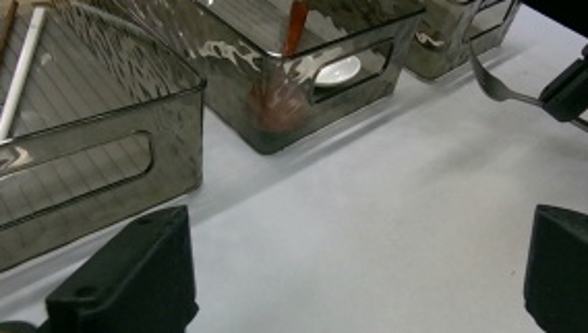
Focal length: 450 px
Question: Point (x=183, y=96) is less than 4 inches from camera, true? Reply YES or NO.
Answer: NO

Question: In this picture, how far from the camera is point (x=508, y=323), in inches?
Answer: Its depth is about 9.5 inches.

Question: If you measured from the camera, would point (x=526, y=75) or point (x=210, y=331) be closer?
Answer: Point (x=210, y=331) is in front.

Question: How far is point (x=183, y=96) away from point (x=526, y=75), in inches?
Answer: It's about 14.5 inches.

